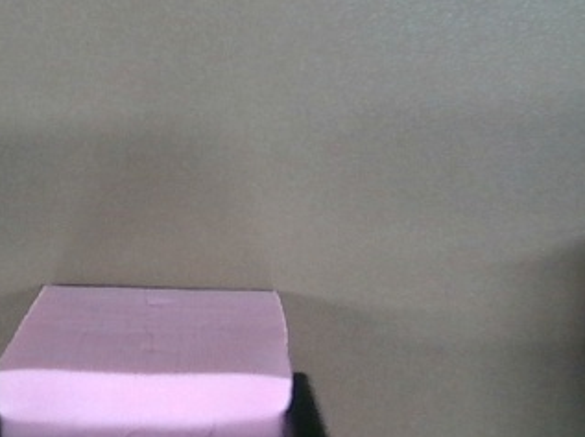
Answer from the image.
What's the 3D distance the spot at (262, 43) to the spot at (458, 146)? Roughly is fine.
57 mm or so.
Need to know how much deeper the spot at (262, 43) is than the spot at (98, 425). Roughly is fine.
Just about 46 mm.
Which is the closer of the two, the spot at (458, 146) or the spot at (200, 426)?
The spot at (200, 426), it seems.
